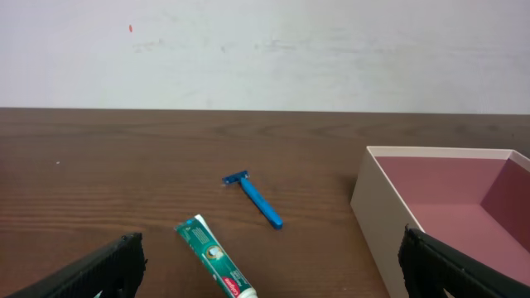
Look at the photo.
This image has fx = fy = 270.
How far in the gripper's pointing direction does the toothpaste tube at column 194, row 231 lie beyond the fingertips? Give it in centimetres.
15.7 cm
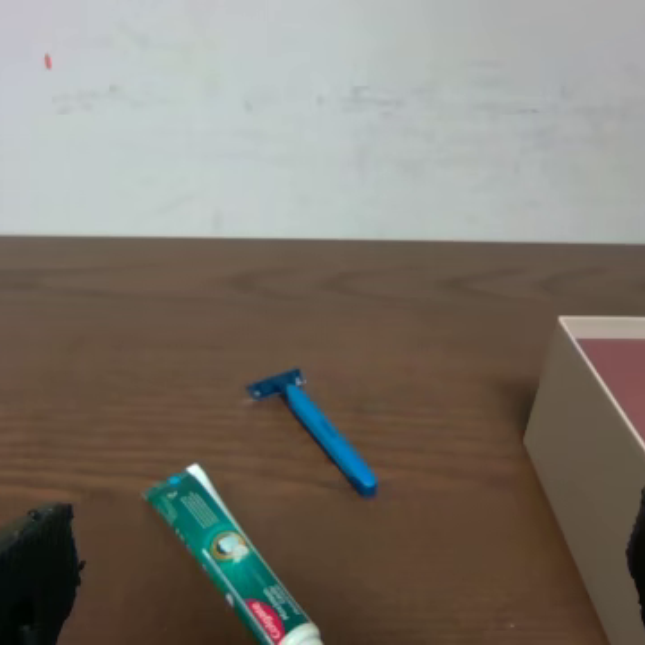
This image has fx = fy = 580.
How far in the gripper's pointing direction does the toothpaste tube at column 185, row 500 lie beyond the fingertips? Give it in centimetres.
15.7 cm
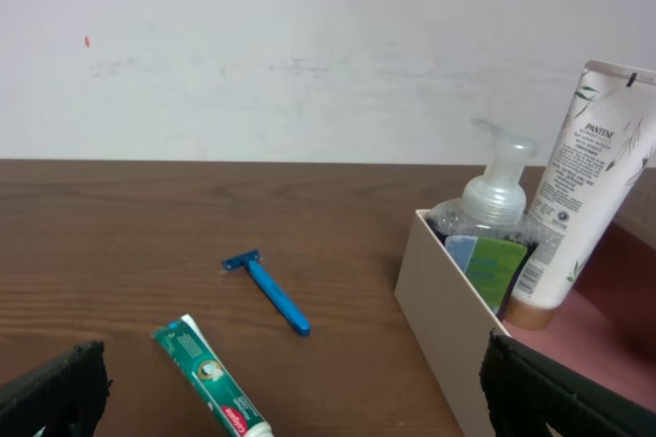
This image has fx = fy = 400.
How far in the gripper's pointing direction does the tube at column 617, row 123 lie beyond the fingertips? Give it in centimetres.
18.6 cm
